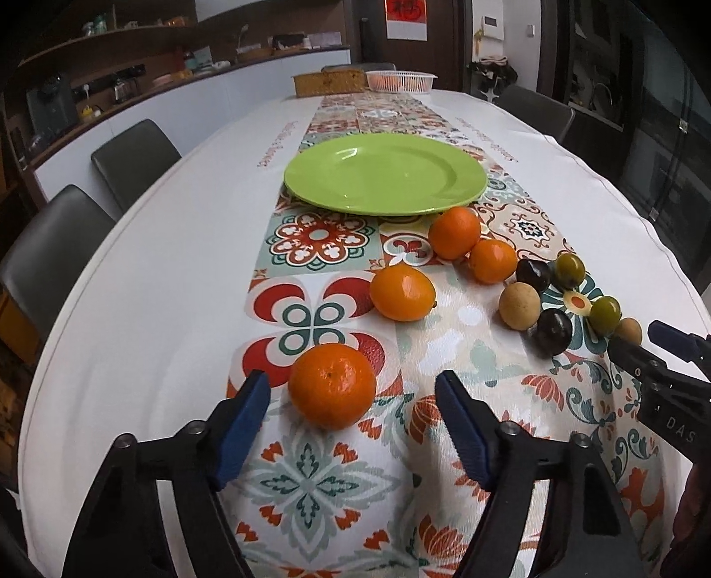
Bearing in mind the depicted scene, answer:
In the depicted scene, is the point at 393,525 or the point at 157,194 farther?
the point at 157,194

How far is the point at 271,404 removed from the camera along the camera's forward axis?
5.30 inches

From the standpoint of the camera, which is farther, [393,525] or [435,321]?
[435,321]

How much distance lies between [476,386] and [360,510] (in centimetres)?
8.7

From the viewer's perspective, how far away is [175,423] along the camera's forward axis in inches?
4.97

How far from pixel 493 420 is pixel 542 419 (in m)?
0.073

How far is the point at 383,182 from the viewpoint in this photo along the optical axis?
26.4 centimetres

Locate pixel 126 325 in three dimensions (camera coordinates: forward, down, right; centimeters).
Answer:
(17.6, 2.0, -19.5)

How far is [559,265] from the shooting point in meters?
0.163

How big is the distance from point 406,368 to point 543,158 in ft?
1.565

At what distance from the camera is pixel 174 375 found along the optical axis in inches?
5.75

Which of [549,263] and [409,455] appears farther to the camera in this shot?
[549,263]

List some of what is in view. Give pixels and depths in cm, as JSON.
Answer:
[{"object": "white basket", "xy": [401, 81], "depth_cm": 71.1}, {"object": "wicker box", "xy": [328, 83], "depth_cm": 73.8}, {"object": "green plate", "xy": [385, 178], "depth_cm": 26.8}]

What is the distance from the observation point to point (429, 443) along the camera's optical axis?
0.116 meters

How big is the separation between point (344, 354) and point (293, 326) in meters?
0.059

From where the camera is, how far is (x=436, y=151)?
0.295m

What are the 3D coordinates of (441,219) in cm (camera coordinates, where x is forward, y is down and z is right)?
(17.3, -5.6, 6.0)

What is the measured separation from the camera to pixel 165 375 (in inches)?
5.76
